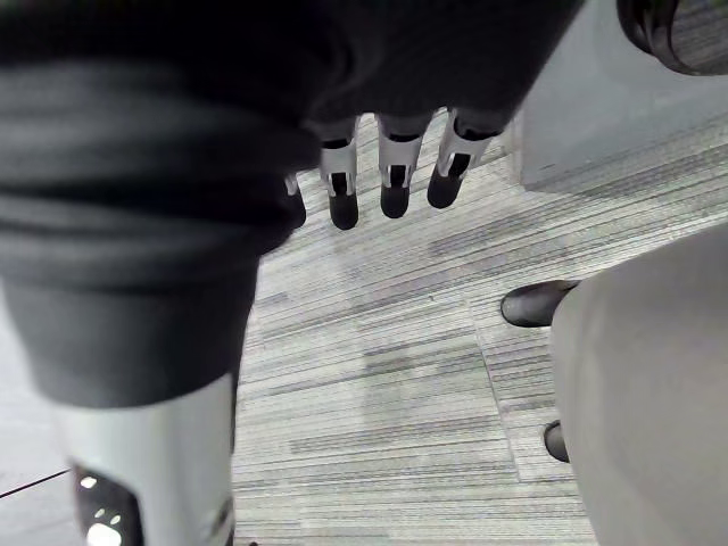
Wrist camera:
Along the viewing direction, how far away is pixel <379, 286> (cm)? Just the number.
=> 65.8
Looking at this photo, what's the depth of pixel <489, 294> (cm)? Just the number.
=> 57.3
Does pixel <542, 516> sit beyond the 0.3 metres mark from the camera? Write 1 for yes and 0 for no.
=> 1
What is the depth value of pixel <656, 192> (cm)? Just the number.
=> 48.3
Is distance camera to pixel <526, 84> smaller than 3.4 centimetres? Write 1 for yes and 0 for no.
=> 0
